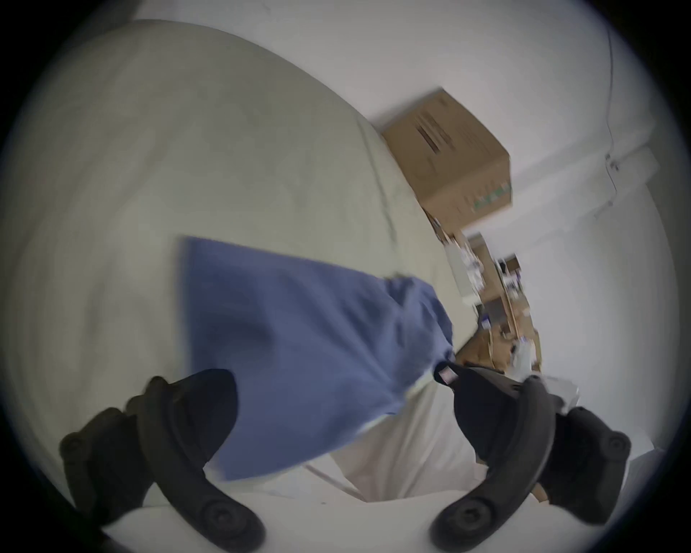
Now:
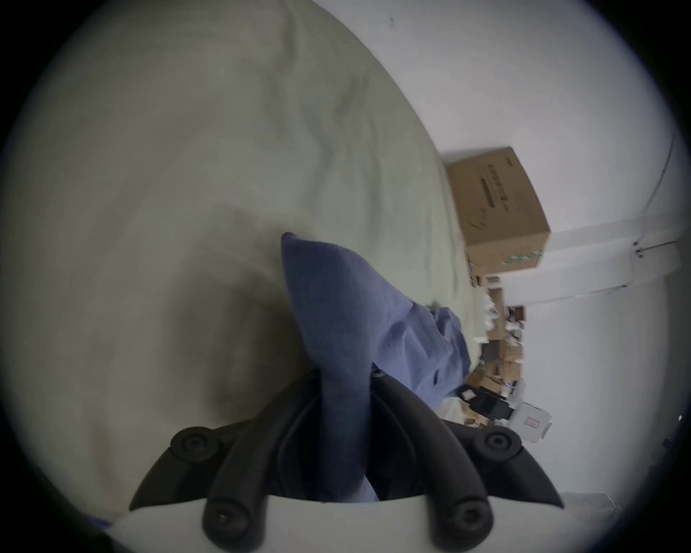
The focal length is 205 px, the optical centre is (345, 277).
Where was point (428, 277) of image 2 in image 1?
[300, 220]
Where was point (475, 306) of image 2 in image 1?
[452, 264]
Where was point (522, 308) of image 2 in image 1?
[515, 257]
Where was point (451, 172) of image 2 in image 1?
[386, 134]
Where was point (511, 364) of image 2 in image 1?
[519, 318]
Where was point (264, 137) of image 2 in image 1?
out of view
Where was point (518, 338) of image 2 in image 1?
[519, 289]
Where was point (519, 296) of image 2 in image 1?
[505, 244]
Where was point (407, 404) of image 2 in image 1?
on the gripper
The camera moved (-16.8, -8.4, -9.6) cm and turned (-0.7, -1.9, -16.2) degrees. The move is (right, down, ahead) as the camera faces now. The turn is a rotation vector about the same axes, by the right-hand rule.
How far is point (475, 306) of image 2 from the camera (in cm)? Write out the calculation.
In image 1: (452, 264)
Lens distortion: too large to triangulate
Depth ≈ 94.3 cm
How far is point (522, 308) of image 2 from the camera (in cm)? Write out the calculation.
In image 1: (515, 257)
Lens distortion: too large to triangulate
Depth ≈ 223.6 cm
